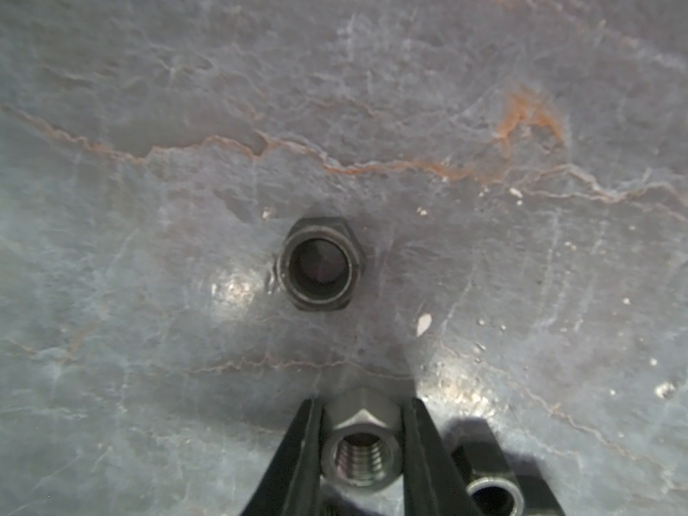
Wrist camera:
**Which one's further back, point (541, 19) or point (31, 433)?
(A) point (31, 433)
(B) point (541, 19)**
(A) point (31, 433)

**Find the distance between point (90, 289) and the camera.
(A) 92mm
(B) 62mm**
(A) 92mm

**Estimate the true distance between point (306, 488) and point (586, 379).
(A) 138mm
(B) 55mm
(C) 87mm
(D) 217mm**
(C) 87mm

